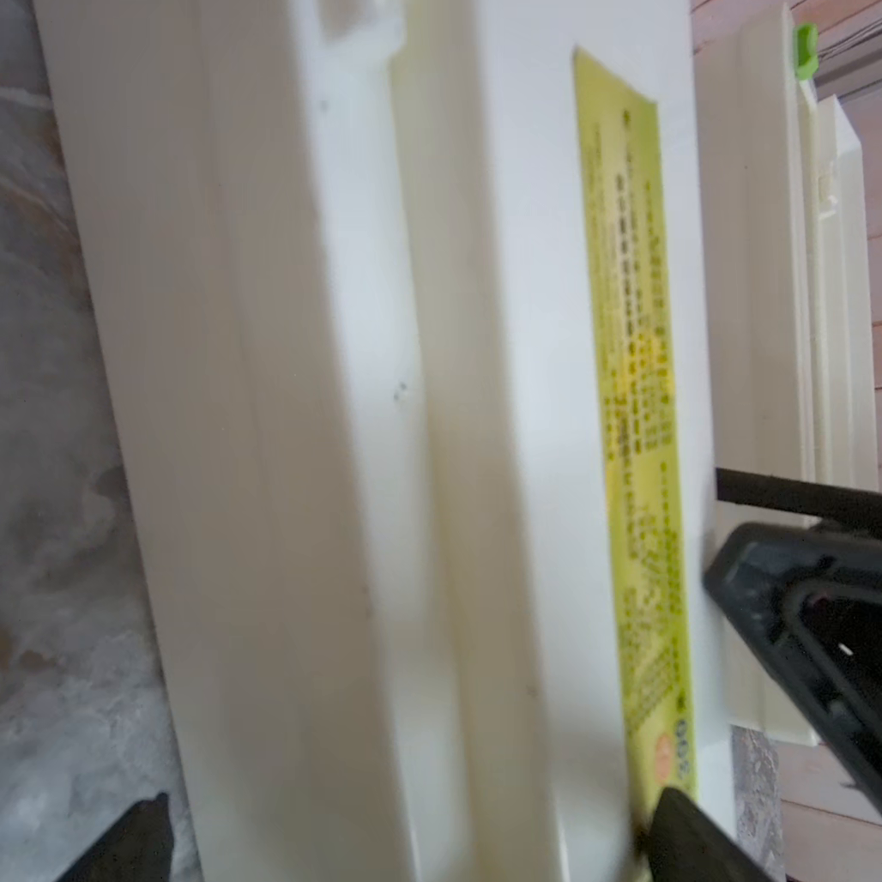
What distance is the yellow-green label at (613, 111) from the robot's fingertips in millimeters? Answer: 109 millimetres
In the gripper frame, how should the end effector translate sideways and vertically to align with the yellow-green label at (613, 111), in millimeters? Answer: 31 millimetres to the right, 97 millimetres up
